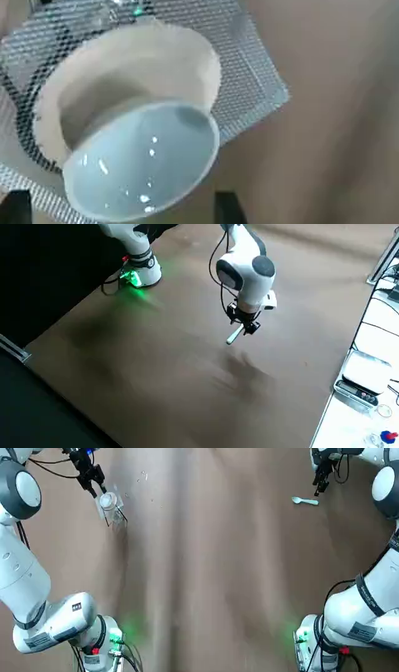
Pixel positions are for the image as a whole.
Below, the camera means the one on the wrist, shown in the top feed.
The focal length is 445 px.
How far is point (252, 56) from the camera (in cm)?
19.8
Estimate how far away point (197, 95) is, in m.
0.192
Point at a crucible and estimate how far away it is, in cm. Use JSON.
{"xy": [137, 154], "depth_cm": 17.5}
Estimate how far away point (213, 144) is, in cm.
18.8
